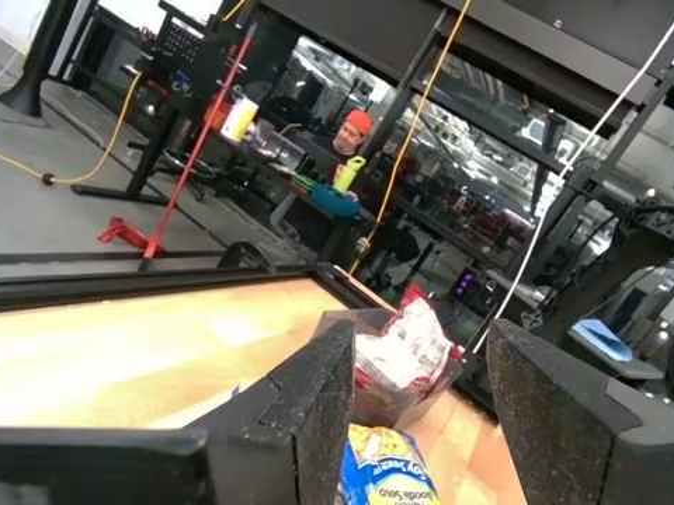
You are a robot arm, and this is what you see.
(1) Where along the depth axis is the spot at (2, 146), counting from the camera? Report lengths in cm. Format: JSON
Solution: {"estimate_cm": 275}
(2) How much distance separates the camera from the spot at (369, 38)? Report lengths in cm. Format: JSON
Solution: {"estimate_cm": 321}
(3) Determine the distance from the spot at (369, 38) to the spot at (403, 27). Report lengths in cm. Format: JSON
Solution: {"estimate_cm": 25}
